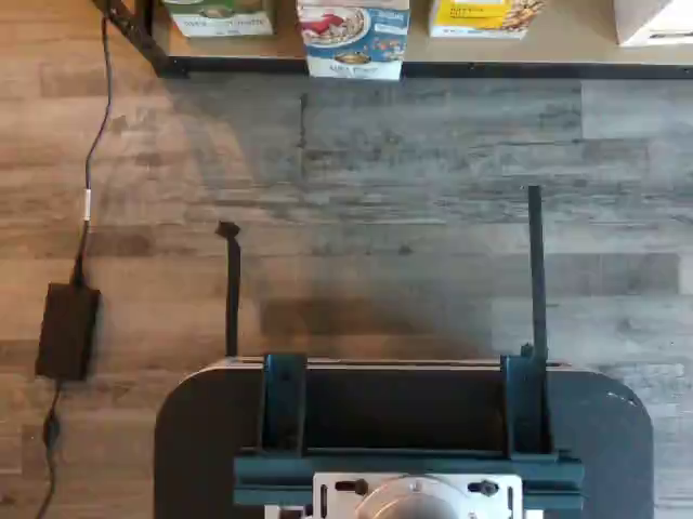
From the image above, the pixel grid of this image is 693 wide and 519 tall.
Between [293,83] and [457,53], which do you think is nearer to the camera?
[457,53]

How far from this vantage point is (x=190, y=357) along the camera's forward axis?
99.8 cm

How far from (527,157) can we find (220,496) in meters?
0.665

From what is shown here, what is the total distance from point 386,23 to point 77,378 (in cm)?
67.8

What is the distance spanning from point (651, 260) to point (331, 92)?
1.800 ft

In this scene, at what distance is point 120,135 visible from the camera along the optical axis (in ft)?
3.330

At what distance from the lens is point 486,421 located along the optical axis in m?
0.647

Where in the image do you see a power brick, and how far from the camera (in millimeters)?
(65, 330), 992 millimeters

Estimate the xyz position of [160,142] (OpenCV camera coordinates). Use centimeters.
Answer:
(-30.1, -19.9, 101.2)

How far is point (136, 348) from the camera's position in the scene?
1002 millimetres

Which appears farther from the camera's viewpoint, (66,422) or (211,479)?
(66,422)

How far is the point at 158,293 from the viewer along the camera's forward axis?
1007 millimetres

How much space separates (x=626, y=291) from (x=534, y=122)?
0.291 m

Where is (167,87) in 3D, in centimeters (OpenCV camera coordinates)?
(-29.1, -28.5, 101.3)

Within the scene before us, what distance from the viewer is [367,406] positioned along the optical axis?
65.0 centimetres

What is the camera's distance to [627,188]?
998 mm

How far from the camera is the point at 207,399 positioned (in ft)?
2.113

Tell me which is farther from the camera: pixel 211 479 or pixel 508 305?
pixel 508 305
